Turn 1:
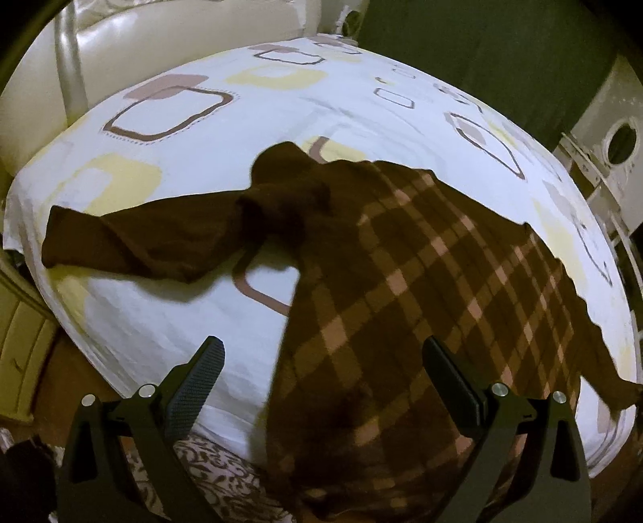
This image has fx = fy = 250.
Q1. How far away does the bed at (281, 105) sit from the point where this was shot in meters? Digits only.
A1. 0.360

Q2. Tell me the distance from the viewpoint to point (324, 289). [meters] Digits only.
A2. 0.183

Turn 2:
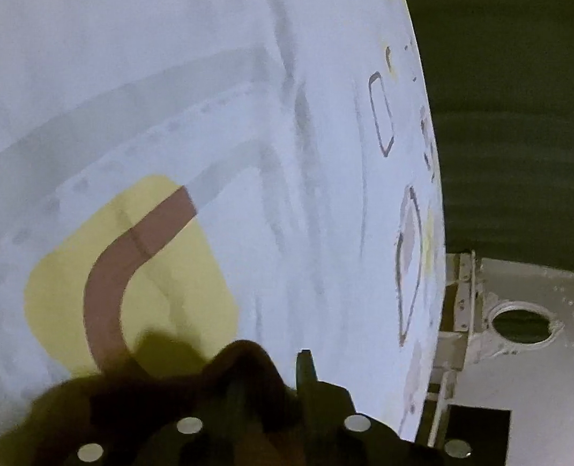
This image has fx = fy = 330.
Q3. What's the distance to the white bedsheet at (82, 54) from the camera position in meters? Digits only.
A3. 0.075

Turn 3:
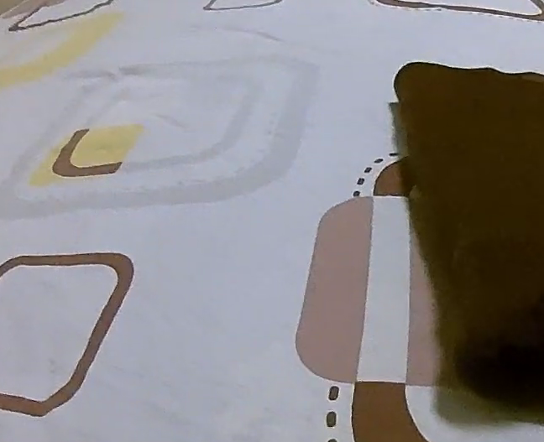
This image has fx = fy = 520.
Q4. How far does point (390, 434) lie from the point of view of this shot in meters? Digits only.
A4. 0.165

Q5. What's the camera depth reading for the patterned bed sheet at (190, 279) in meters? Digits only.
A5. 0.244

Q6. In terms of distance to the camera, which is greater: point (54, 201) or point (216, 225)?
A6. point (54, 201)

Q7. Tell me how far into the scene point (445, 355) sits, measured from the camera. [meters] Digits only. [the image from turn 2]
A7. 2.151

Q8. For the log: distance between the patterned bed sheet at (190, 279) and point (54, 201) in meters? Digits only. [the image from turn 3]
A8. 0.140

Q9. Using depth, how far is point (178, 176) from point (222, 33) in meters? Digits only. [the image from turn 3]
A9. 0.280

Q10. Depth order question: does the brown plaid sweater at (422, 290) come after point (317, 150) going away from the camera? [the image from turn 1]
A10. no

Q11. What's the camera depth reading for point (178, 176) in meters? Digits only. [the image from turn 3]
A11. 0.319

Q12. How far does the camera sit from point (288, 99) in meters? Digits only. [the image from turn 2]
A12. 0.182

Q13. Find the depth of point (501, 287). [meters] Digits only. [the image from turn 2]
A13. 2.718

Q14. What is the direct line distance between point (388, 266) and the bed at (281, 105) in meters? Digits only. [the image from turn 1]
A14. 0.349

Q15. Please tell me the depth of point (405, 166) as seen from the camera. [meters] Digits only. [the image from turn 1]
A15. 0.297

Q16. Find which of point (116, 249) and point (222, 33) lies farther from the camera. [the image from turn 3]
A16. point (222, 33)

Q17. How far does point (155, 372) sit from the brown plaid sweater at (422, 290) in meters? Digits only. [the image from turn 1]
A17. 0.223

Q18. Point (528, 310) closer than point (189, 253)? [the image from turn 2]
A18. no

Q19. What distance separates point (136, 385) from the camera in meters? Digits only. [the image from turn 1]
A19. 0.140

